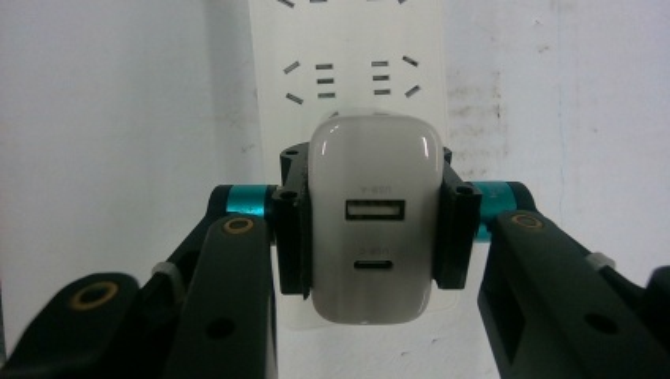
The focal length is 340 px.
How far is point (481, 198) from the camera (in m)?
0.081
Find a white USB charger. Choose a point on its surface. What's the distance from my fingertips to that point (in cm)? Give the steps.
Where the fingertips would meet: pixel (361, 209), depth: about 11.2 cm
White USB charger: pixel (372, 158), depth: about 8.8 cm
Forward = object depth - fingertip depth = 8.8 - 11.2 = -2.4 cm
Right of the fingertips: about 0.1 cm
Down from the fingertips: about -1.4 cm
Straight-line distance = sqrt(forward^2 + right^2 + down^2) = sqrt((-2.4)^2 + 0.1^2 + (-1.4)^2) = 2.8 cm
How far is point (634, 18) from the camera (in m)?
0.199
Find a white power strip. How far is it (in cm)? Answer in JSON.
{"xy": [348, 48], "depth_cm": 15.3}
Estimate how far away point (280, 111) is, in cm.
15.2
